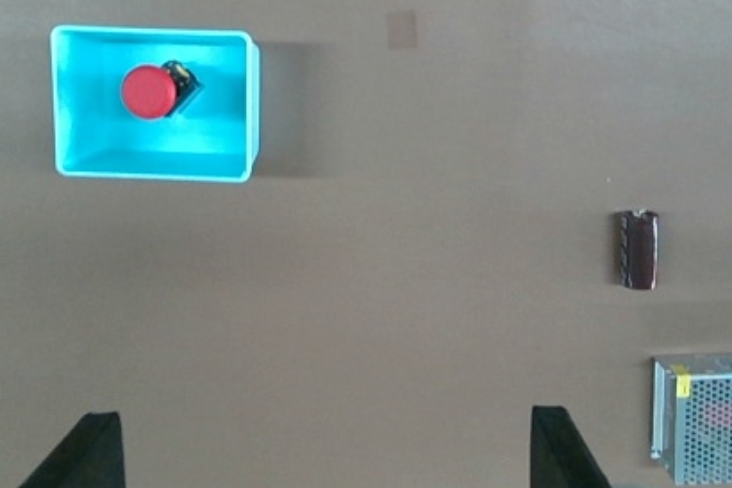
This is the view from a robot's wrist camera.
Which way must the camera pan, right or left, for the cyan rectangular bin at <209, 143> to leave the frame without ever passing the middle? right
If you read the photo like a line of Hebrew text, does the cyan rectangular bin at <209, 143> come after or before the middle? after
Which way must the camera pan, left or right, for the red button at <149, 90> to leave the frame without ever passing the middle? right
